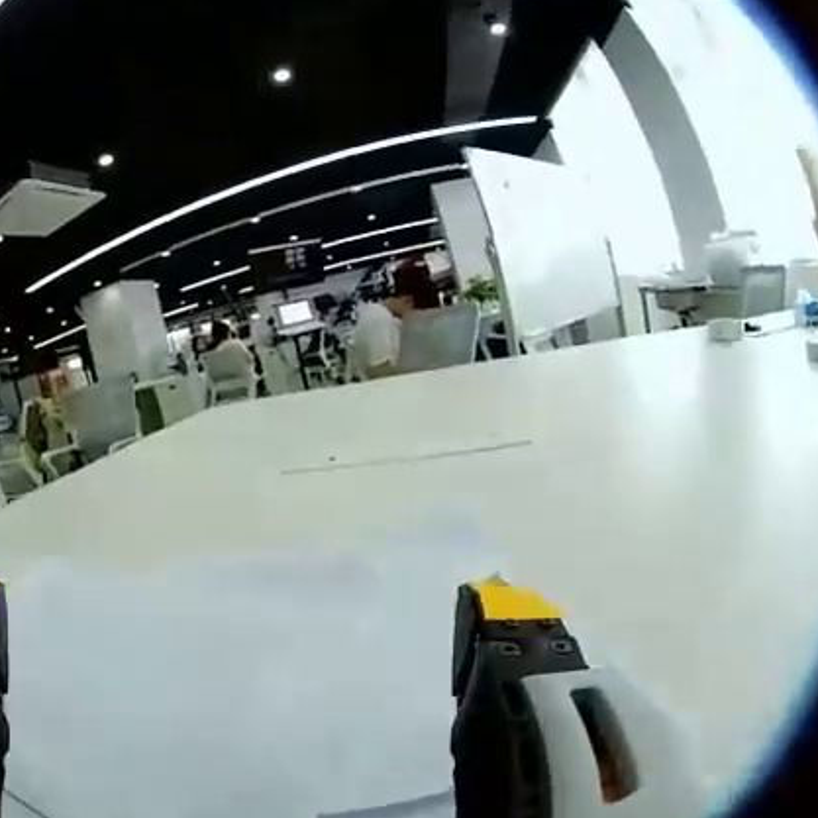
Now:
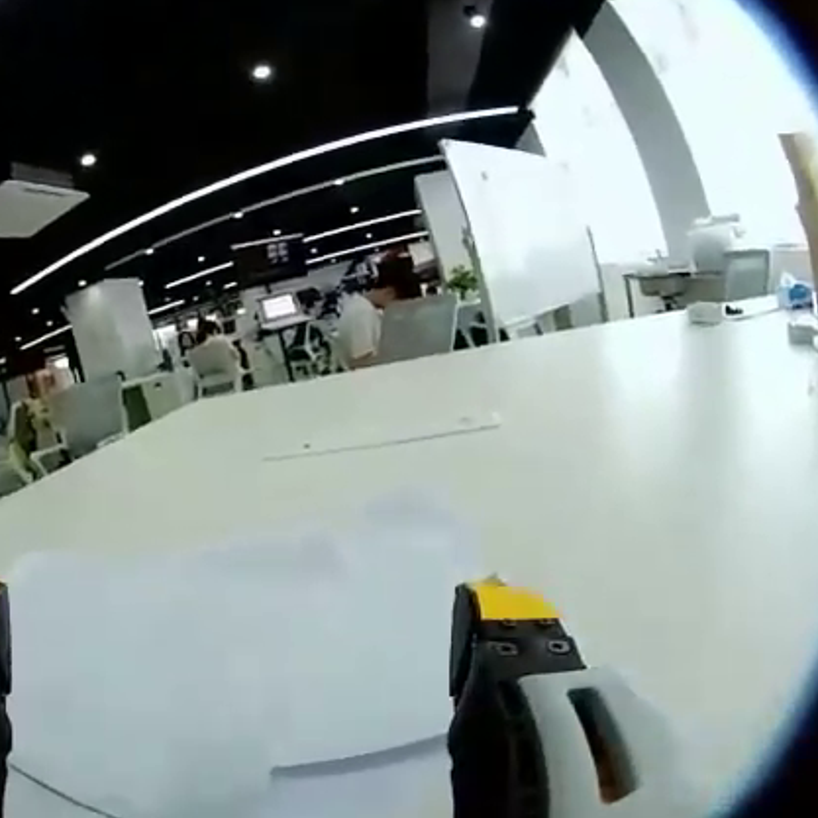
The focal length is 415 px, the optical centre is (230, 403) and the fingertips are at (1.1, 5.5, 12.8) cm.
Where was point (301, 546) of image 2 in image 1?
[318, 563]
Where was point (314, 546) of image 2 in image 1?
[332, 564]
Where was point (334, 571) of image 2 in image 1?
[352, 592]
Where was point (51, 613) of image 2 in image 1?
[55, 623]
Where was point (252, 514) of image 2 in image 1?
[273, 530]
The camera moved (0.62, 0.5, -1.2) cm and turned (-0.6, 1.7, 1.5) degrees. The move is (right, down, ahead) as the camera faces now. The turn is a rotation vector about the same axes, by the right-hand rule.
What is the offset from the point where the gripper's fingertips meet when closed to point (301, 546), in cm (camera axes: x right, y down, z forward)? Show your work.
Match in image 1: (318, 563)
Lens distortion: too large to triangulate
Estimated depth ≈ 28.2 cm
Right of the camera ≈ 5.1 cm
Down from the camera ≈ 10.2 cm
Offset = (right, down, depth) - fingertips = (5.1, 10.2, 28.2) - (1.1, 5.5, 12.8) = (4.0, 4.7, 15.4) cm
Between the fingers? no
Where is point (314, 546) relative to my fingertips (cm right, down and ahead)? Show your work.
Match in image 1: (332, 564)
Lens distortion: too large to triangulate
Estimated depth ≈ 27.8 cm
Right of the camera ≈ 6.0 cm
Down from the camera ≈ 10.2 cm
Offset = (right, down, depth) - fingertips = (6.0, 10.2, 27.8) - (1.1, 5.5, 12.8) = (4.9, 4.7, 15.0) cm
Between the fingers? no
